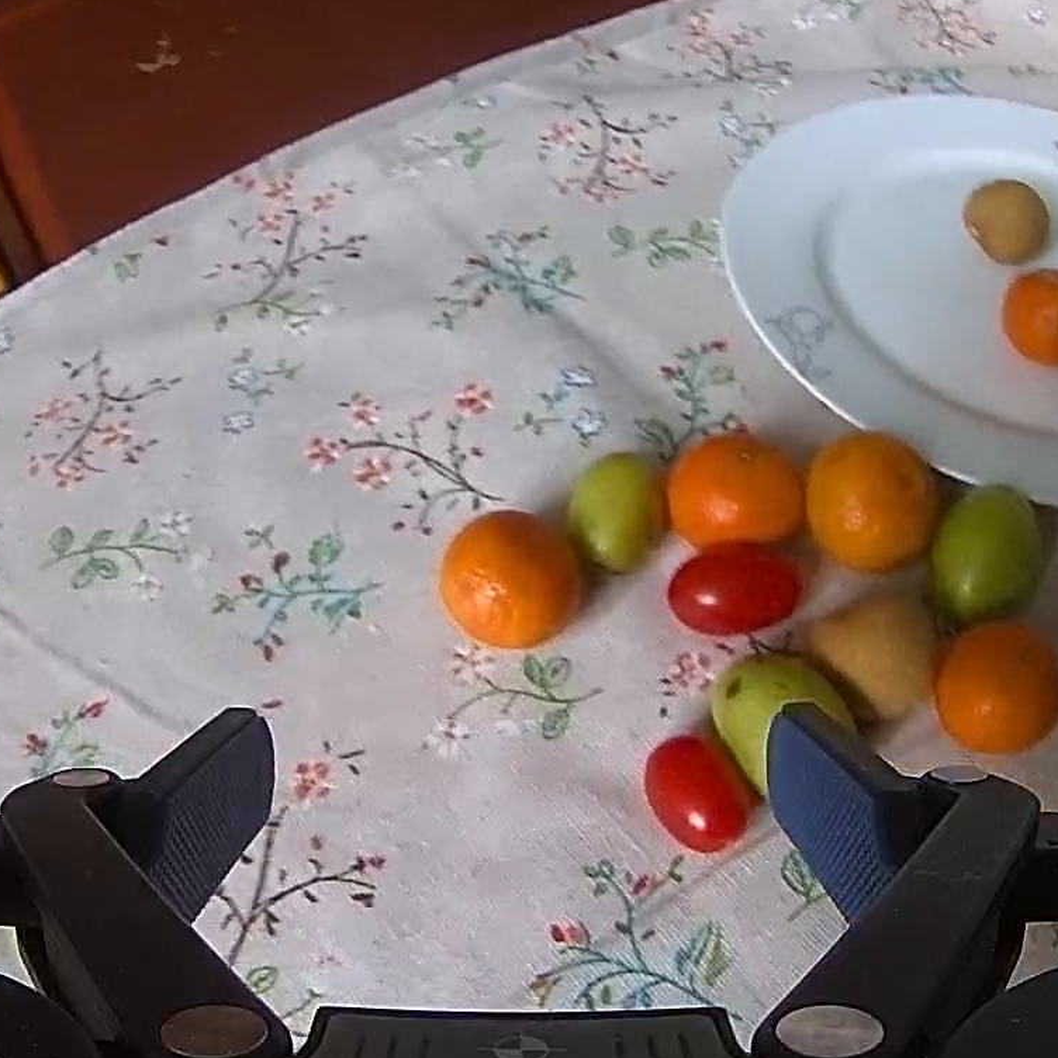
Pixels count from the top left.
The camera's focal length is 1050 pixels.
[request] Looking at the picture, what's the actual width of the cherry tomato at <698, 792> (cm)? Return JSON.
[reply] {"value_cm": 1.9}
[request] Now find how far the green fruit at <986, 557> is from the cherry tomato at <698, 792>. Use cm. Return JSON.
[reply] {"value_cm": 8.7}
